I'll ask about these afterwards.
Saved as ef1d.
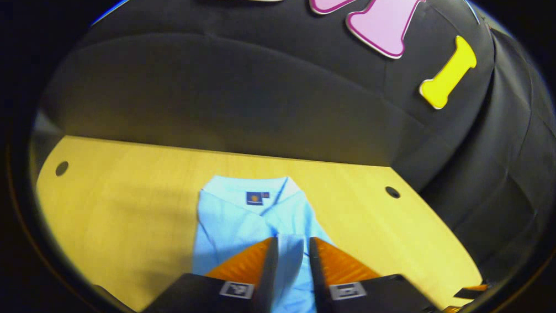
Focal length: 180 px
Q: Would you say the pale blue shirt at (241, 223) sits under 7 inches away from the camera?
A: no
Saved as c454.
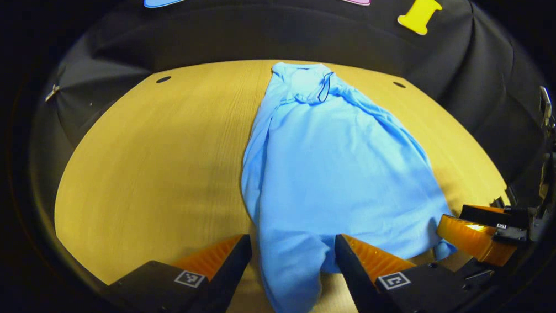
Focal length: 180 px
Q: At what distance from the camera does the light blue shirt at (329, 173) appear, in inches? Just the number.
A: 8.0
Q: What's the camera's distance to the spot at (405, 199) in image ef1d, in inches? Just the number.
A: 15.0
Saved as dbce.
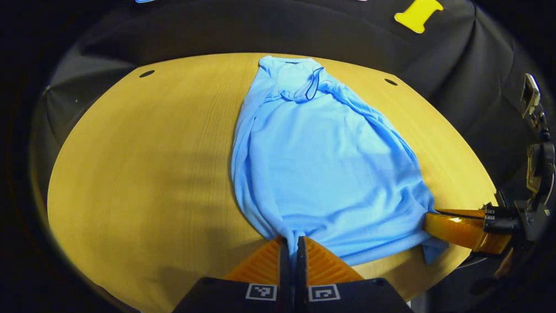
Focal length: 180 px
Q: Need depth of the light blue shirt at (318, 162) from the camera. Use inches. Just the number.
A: 8.2
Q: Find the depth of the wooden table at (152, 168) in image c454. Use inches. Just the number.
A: 8.0
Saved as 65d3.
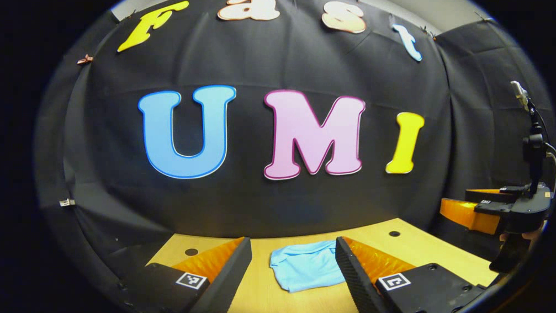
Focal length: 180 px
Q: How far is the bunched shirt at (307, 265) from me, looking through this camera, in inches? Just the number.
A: 18.5
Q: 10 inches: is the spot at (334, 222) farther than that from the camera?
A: yes
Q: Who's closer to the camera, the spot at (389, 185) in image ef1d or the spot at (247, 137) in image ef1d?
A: spot at (247, 137) in image ef1d
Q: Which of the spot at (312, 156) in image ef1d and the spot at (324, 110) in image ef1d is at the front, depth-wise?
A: spot at (324, 110) in image ef1d
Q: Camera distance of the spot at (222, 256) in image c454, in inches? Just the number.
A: 3.9
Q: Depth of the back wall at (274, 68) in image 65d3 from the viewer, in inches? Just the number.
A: 20.7
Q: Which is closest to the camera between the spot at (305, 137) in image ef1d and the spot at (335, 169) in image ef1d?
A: spot at (305, 137) in image ef1d
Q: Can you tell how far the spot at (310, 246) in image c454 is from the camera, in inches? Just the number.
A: 5.3
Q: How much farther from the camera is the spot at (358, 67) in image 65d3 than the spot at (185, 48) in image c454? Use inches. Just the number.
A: 4.6
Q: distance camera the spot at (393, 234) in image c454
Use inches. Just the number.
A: 5.6
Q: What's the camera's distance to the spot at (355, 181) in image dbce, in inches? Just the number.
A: 7.5
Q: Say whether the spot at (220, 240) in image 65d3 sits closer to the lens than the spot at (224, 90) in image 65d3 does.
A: no
